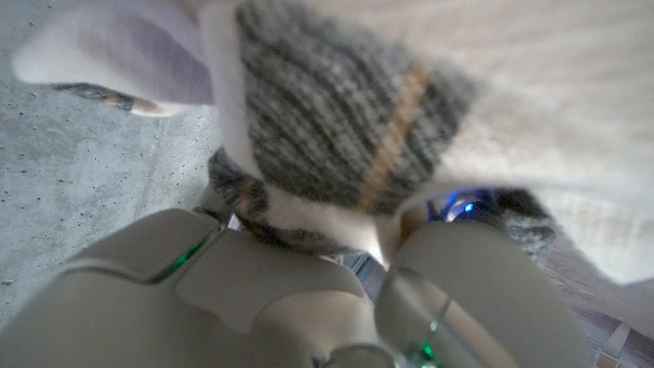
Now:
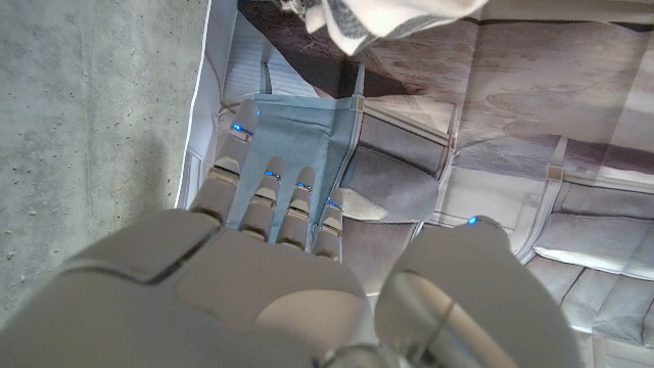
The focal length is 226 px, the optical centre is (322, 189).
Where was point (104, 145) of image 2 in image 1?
[156, 191]
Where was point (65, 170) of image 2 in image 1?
[120, 212]
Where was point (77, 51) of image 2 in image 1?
[155, 121]
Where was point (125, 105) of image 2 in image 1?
[182, 158]
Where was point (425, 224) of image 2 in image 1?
hidden
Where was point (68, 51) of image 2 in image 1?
[149, 122]
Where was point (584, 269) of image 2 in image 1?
out of view
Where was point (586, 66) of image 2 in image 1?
out of view
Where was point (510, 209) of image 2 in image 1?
out of view
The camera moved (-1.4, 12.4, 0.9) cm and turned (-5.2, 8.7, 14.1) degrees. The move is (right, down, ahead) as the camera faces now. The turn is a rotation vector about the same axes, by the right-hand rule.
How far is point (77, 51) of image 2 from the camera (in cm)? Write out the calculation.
In image 1: (155, 121)
Lens distortion: small, but non-square pixels can throw off triangulation
Estimated depth ≈ 33.1 cm
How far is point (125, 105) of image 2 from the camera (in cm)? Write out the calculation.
In image 1: (182, 158)
Lens distortion: small, but non-square pixels can throw off triangulation
Estimated depth ≈ 41.7 cm
